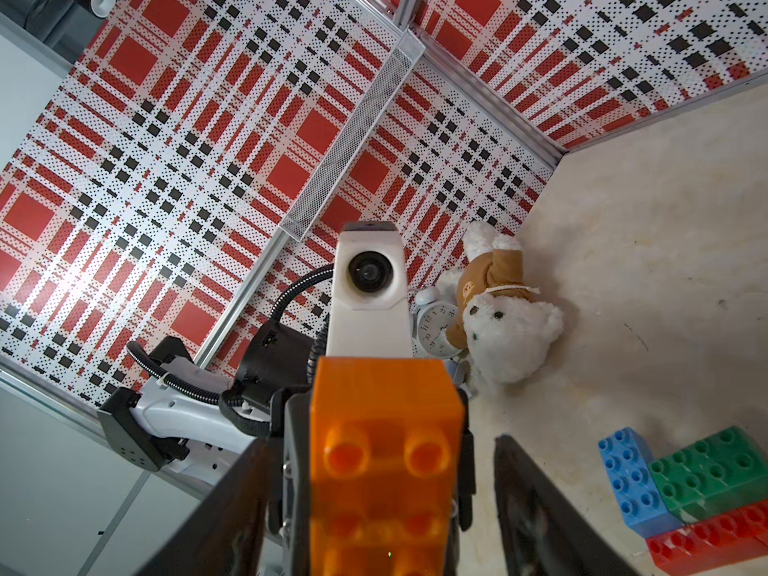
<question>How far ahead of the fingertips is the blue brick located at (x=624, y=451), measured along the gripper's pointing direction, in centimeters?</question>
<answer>roughly 12.5cm</answer>
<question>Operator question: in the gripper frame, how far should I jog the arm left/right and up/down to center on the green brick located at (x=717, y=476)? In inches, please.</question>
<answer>right: 8.6in; down: 4.9in</answer>
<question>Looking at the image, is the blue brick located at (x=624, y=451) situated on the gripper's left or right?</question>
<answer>right</answer>
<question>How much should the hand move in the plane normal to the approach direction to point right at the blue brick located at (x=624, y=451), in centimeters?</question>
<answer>right: 20.2cm; down: 16.3cm</answer>
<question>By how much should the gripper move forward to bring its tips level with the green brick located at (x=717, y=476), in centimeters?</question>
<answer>roughly 8.0cm</answer>
